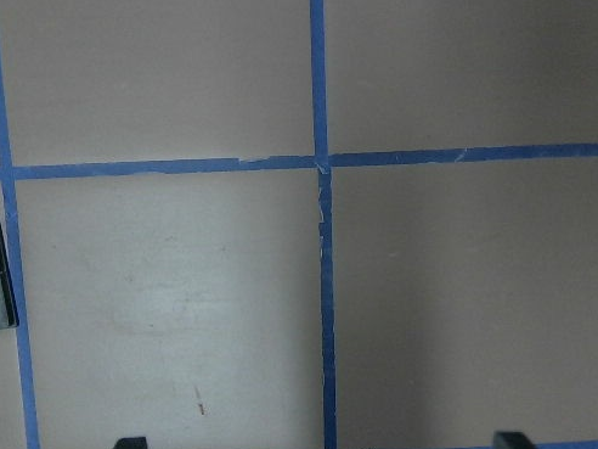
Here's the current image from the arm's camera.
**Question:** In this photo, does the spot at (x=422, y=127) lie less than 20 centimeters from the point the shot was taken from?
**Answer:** no

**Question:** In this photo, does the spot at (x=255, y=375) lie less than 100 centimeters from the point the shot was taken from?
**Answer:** yes

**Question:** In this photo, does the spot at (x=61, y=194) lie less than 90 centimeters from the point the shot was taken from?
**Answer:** yes

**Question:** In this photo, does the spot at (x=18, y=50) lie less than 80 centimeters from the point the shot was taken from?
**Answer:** yes

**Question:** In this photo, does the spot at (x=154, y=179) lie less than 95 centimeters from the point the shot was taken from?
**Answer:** yes

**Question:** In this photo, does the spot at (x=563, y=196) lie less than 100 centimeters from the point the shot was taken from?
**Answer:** yes

